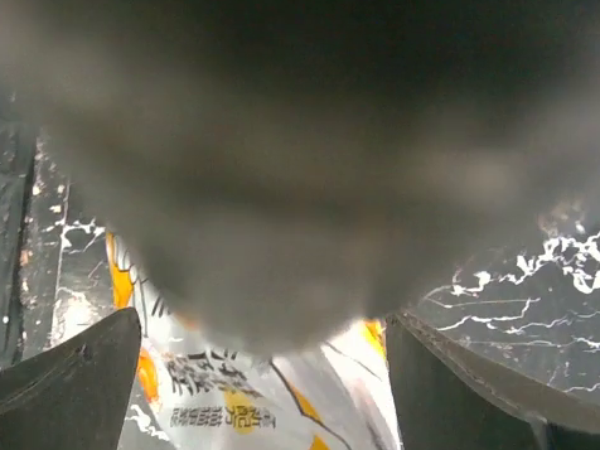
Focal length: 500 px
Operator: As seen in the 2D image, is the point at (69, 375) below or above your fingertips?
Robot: below
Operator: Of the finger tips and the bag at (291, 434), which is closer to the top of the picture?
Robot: the finger tips
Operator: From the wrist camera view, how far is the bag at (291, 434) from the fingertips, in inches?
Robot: 2.2
